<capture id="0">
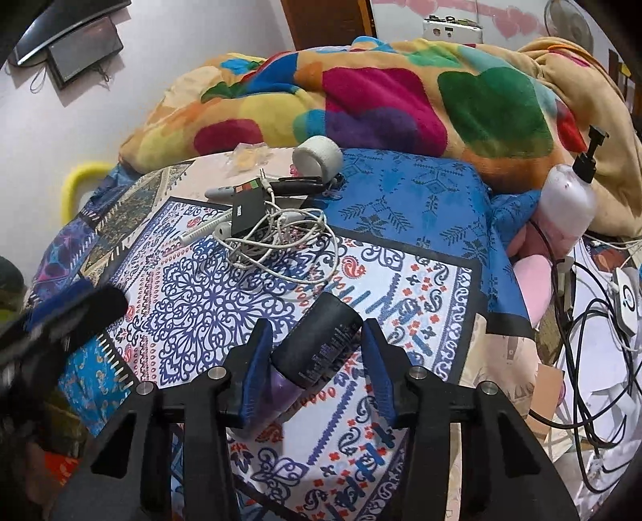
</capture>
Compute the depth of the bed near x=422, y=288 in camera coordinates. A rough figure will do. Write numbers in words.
five inches
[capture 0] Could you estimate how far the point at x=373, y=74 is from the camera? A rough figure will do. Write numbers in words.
nine inches
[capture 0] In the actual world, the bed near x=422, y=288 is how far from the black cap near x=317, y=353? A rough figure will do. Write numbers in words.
three inches
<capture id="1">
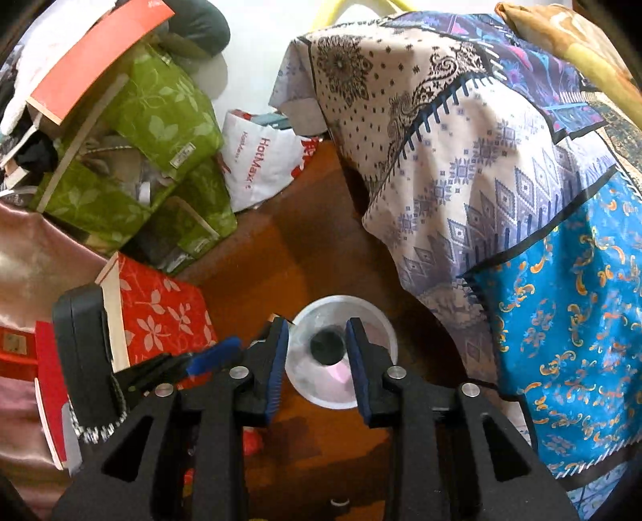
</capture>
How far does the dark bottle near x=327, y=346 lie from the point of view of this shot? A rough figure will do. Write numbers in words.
twenty inches
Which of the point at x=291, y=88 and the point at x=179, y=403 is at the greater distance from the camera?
the point at x=291, y=88
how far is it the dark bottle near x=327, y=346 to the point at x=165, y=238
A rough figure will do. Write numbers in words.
twenty-two inches
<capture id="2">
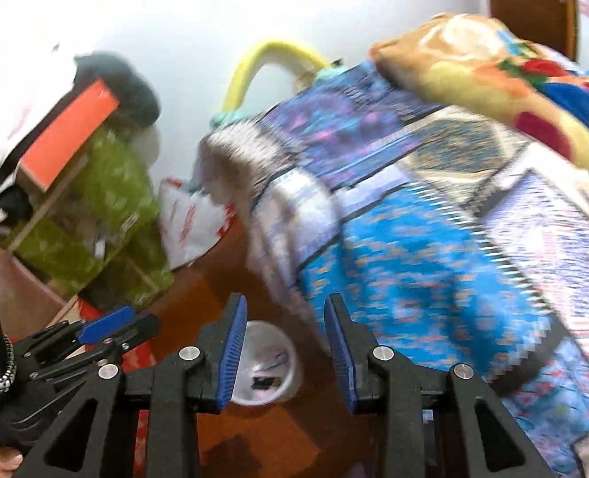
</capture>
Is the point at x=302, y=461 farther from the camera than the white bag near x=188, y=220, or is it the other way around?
the white bag near x=188, y=220
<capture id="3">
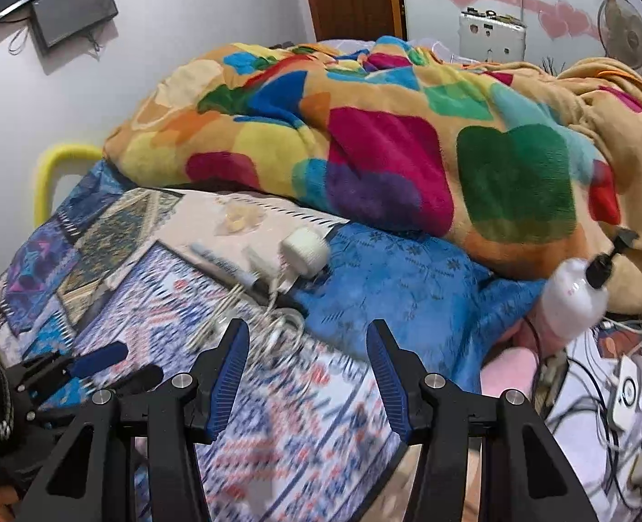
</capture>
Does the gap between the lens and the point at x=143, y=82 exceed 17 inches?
yep
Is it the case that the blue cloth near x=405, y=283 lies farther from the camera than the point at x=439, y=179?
nope
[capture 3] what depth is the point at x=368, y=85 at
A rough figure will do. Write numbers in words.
twelve inches
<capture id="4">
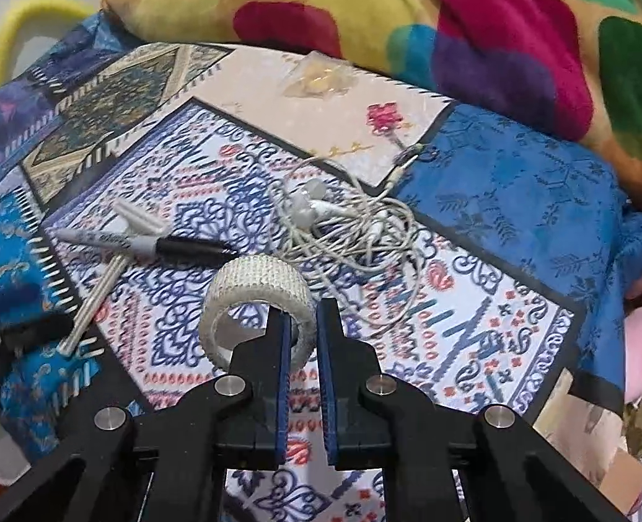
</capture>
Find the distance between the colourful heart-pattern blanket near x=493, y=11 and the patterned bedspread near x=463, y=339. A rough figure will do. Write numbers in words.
eleven inches
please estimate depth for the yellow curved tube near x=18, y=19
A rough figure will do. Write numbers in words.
twenty-seven inches
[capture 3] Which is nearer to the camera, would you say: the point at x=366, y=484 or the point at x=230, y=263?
the point at x=366, y=484
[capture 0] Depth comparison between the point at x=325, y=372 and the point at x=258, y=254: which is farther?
the point at x=258, y=254
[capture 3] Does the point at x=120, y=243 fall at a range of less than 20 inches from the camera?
yep
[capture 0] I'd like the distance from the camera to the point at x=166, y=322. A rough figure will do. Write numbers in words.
six inches
